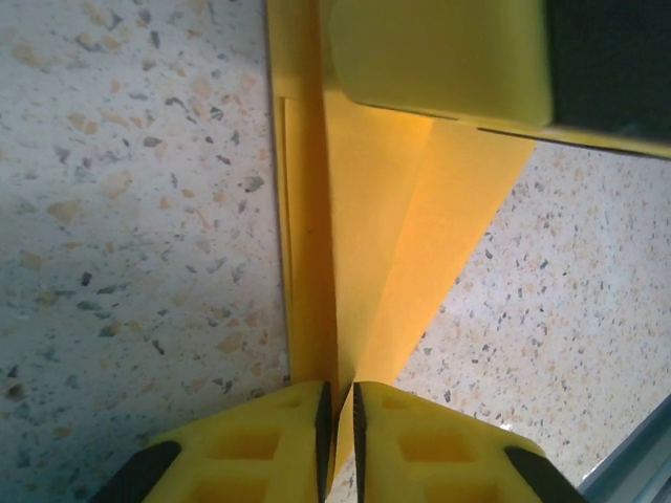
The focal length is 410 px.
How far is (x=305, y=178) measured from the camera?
3.48 inches

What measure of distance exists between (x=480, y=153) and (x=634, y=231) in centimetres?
12.8

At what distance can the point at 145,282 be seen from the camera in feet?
0.243

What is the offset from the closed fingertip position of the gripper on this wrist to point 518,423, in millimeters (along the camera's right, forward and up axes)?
(63, 50, -27)

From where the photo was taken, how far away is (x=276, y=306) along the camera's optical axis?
0.089 metres

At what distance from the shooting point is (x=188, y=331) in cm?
7.8

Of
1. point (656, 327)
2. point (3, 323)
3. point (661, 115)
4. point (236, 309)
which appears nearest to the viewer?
point (661, 115)

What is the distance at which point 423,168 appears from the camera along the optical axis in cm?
10.6

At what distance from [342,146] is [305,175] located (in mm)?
11

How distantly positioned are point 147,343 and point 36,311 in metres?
0.018

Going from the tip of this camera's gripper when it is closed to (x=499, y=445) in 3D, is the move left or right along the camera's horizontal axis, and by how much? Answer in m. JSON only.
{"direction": "right", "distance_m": 0.023}

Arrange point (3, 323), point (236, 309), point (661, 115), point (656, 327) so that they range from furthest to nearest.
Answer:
1. point (656, 327)
2. point (236, 309)
3. point (3, 323)
4. point (661, 115)

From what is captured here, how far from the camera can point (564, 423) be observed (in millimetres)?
162

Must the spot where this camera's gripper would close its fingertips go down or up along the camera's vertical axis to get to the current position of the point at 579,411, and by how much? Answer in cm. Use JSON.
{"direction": "down", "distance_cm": 3.3}

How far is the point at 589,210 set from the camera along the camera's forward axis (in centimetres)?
16.9

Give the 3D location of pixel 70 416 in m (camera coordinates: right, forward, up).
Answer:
(-0.045, 0.068, -0.028)

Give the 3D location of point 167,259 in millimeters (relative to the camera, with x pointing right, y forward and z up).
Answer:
(-31, 76, -2)

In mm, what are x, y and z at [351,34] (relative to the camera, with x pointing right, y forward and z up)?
(3, 66, 35)

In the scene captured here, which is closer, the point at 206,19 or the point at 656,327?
the point at 206,19

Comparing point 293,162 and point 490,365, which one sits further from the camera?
point 490,365

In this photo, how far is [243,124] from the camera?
0.084 m

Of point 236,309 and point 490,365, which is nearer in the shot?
point 236,309

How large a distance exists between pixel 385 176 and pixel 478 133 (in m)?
0.040

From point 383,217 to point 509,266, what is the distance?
0.062m

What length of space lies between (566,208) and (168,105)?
0.484 feet

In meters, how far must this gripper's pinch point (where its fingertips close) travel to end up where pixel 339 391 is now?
0.002

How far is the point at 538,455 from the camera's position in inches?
2.33
